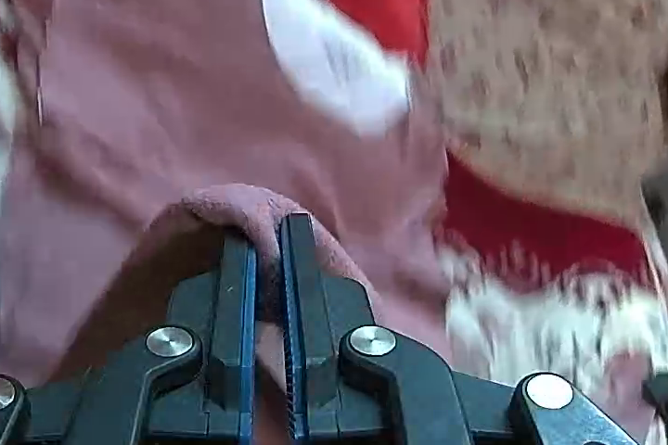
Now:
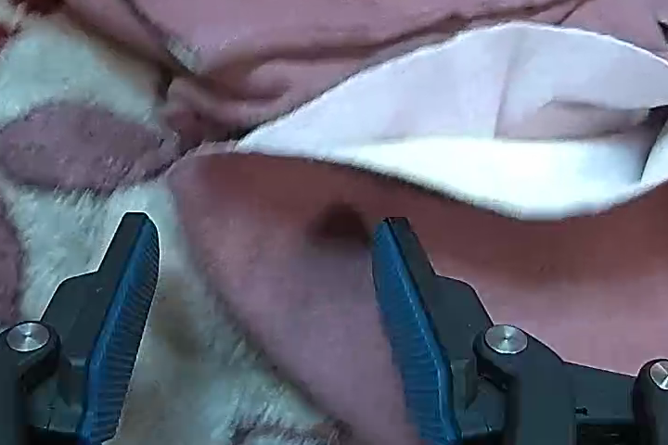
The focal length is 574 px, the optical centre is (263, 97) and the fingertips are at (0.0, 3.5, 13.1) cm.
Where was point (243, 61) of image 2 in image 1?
[62, 138]
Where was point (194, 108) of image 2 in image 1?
[30, 137]
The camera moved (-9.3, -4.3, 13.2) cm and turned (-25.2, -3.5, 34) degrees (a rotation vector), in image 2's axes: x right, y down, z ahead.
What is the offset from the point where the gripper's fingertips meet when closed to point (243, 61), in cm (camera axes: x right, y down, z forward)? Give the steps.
Same point in image 1: (62, 138)
Lens distortion: too large to triangulate
Estimated depth ≈ 15.1 cm
Right of the camera = (x - centre x) * depth / focal length = (243 - 263) * 15.1 / 574 = -0.5 cm
Down from the camera = (y - centre y) * depth / focal length = (61 - 97) * 15.1 / 574 = -0.9 cm
Offset = (right, down, depth) - fingertips = (-0.5, -0.9, 15.1) - (0.0, 3.5, 13.1) = (-0.5, -4.4, 2.0) cm
Between the fingers? no
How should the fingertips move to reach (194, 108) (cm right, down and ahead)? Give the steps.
Same point in image 1: (30, 137)
Lens distortion: too large to triangulate
Estimated depth ≈ 14.6 cm
Right of the camera = (x - centre x) * depth / focal length = (194 - 263) * 14.6 / 574 = -1.8 cm
Down from the camera = (y - centre y) * depth / focal length = (108 - 97) * 14.6 / 574 = 0.3 cm
Offset = (right, down, depth) - fingertips = (-1.8, 0.3, 14.6) - (0.0, 3.5, 13.1) = (-1.8, -3.2, 1.5) cm
Between the fingers? no
